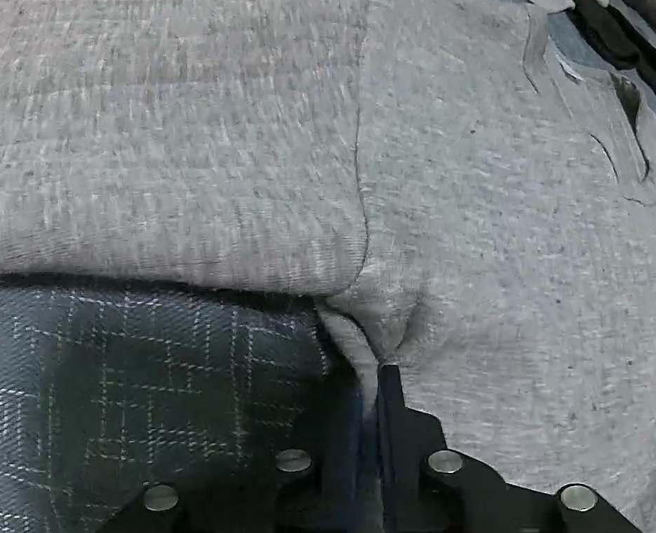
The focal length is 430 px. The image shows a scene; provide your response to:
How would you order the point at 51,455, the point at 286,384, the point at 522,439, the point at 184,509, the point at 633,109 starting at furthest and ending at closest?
the point at 633,109, the point at 522,439, the point at 286,384, the point at 51,455, the point at 184,509

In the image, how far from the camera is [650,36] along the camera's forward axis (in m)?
0.586

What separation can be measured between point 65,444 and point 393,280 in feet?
0.320

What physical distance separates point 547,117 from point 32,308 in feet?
0.849

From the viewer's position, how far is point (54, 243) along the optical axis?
0.286 ft

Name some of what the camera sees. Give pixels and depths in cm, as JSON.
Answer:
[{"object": "grey long-sleeved sweater", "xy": [504, 218], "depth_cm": 16.7}]

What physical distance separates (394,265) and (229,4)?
0.124 m

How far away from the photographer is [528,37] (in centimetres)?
24.3

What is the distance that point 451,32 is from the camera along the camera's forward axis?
0.205m

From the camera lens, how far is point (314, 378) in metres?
0.122

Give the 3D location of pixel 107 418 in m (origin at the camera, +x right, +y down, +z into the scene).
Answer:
(-0.058, 0.039, 0.096)

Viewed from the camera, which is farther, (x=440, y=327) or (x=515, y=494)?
(x=440, y=327)

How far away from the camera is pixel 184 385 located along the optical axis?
0.353 feet

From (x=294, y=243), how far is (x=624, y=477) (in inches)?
7.47

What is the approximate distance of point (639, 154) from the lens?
28.8cm

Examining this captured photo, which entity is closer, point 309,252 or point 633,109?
point 309,252

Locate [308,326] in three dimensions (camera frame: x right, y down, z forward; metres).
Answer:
(-0.006, 0.018, 0.128)

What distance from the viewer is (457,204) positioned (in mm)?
155
